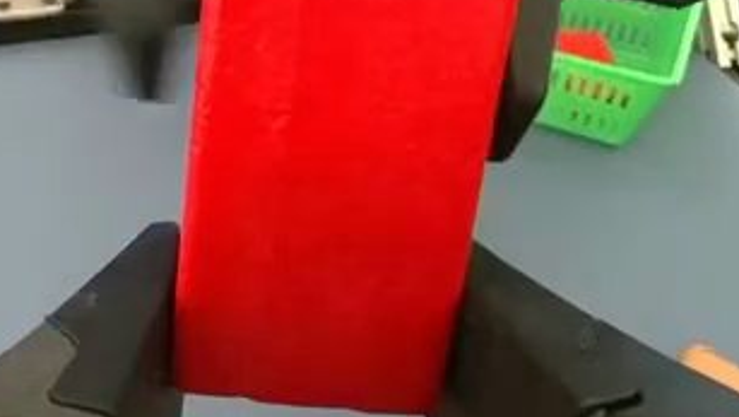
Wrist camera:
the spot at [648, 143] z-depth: 44.7 cm.
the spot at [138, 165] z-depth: 41.0 cm.
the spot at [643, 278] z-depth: 38.5 cm.
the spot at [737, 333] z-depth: 36.9 cm.
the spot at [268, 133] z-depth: 8.0 cm.
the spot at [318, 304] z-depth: 8.6 cm.
